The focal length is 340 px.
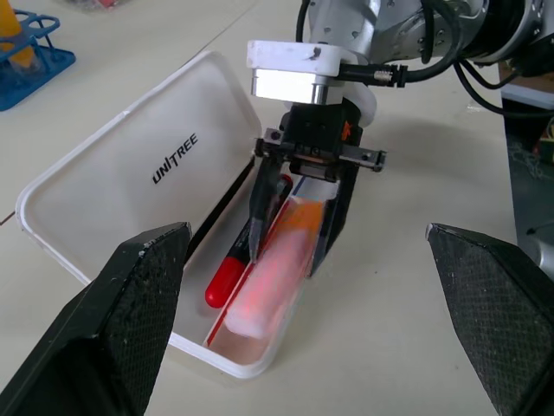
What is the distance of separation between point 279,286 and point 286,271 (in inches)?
0.45

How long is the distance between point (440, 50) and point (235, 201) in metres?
0.193

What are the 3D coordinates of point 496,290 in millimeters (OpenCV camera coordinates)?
(45, 17, 70)

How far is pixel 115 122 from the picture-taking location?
0.206m

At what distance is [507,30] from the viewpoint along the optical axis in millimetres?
242

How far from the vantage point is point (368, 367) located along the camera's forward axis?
21.4 cm

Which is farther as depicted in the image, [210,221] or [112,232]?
[210,221]

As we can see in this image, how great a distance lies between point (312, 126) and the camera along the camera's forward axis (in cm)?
21.6

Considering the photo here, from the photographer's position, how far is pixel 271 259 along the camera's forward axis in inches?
9.25

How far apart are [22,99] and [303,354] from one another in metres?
0.405

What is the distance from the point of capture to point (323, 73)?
156 millimetres

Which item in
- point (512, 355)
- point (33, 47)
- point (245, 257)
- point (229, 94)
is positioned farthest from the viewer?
point (33, 47)

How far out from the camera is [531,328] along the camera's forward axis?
0.198 feet

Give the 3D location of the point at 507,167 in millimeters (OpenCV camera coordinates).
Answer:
(235, -42, 346)

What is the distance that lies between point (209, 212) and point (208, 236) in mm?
18

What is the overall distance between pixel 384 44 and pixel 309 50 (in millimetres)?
100

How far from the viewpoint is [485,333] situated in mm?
74

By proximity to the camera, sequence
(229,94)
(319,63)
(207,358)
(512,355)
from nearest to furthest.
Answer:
(512,355) → (319,63) → (207,358) → (229,94)

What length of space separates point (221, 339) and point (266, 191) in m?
0.097

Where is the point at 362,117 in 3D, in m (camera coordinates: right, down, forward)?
(0.059, -0.064, 0.239)

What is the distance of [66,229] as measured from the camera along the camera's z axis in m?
0.184

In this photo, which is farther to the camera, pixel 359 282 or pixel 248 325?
pixel 359 282

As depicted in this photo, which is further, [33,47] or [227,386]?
[33,47]
